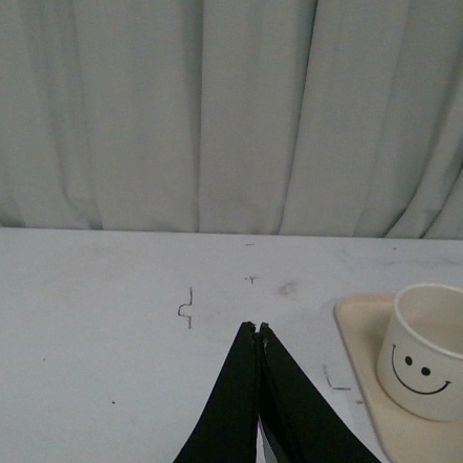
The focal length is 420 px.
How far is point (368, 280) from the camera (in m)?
0.54
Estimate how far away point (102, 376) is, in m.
0.40
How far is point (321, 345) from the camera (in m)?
0.44
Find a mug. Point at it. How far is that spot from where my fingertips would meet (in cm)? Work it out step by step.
Where the fingertips would meet: at (245, 325), depth: about 10.2 cm
Mug: at (452, 375), depth: about 32.1 cm
Forward = object depth - fingertip depth = 32.1 - 10.2 = 21.9 cm
Right of the fingertips: about 18.0 cm
Down from the fingertips: about 8.5 cm
Straight-line distance = sqrt(forward^2 + right^2 + down^2) = sqrt(21.9^2 + 18.0^2 + 8.5^2) = 29.6 cm
